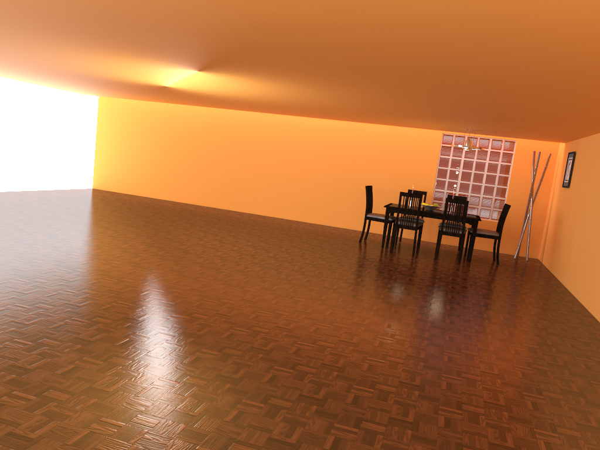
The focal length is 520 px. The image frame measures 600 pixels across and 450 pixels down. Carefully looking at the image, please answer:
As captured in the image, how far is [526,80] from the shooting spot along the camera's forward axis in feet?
10.4

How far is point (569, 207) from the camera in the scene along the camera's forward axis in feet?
20.7

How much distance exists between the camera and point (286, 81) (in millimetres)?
4444

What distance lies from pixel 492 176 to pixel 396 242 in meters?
1.88

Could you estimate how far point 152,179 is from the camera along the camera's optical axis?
9609mm

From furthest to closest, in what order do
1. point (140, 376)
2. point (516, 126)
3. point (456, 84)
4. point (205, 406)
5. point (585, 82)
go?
point (516, 126), point (456, 84), point (585, 82), point (140, 376), point (205, 406)

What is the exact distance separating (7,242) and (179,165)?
489 cm

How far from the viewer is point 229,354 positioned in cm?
279

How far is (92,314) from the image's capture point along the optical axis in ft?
10.3

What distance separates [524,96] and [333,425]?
2.78 m

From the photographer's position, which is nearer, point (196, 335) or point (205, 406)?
point (205, 406)

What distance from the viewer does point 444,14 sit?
80.8 inches

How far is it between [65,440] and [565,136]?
630 centimetres

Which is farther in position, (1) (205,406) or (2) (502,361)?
(2) (502,361)

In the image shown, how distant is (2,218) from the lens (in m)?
5.87

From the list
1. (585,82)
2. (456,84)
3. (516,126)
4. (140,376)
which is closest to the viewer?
(140,376)

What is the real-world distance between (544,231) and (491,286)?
9.30ft

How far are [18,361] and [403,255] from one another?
4.99m

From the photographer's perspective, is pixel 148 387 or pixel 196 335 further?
pixel 196 335

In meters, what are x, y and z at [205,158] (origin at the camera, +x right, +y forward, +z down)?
(-1.69, 9.27, -1.19)

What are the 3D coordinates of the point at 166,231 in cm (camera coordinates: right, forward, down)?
(-162, 629, 8)

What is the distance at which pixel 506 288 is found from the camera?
5.40 meters

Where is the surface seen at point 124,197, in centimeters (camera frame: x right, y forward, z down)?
(-309, 916, -48)
